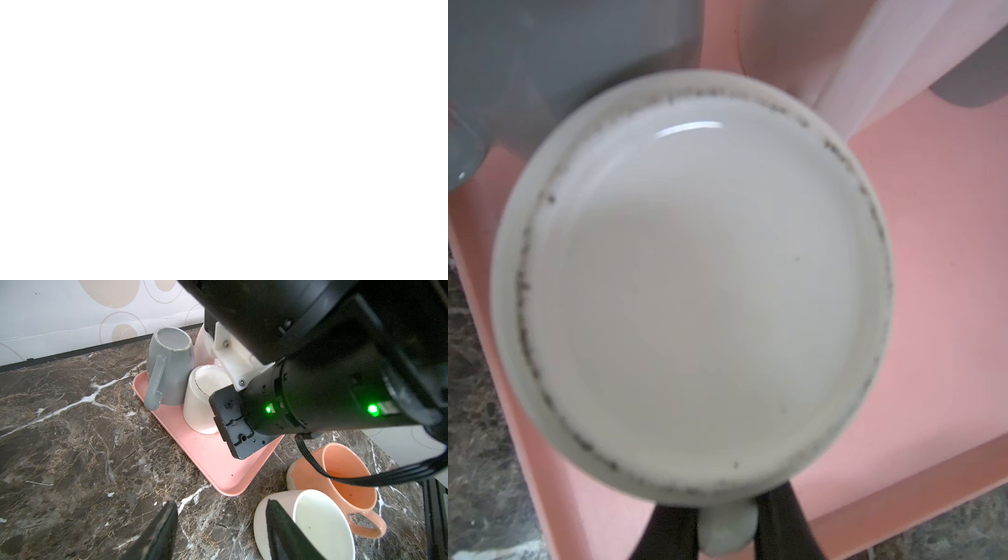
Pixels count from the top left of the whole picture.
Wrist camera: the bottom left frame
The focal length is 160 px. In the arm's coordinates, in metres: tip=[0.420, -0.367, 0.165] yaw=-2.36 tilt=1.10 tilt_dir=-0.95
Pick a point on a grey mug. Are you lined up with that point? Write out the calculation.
Grey mug: at (169, 372)
Where the gripper would land if lowered vertically: (187, 526)
Offset right in the image ≈ -0.058 m
Offset up in the image ≈ 0.177 m
Image right, in the arm's axes = (cos(yaw), sin(yaw)) = (cos(-2.36), sin(-2.36)) = (-0.710, -0.704)
Image up, in the arm's axes = (-sin(yaw), cos(yaw)) = (0.704, -0.710)
Move = offset right · image right + offset up · image up = -0.058 · (-0.710, -0.704) + 0.177 · (0.704, -0.710) = (0.166, -0.085) m
Target = tip + move = (0.420, -0.367) + (0.166, -0.085) = (0.586, -0.452) m
Length of the move = √(0.166² + (-0.085)²) = 0.186 m
Lined up (within 0.02 m)? 0.186 ≥ 0.02, so no
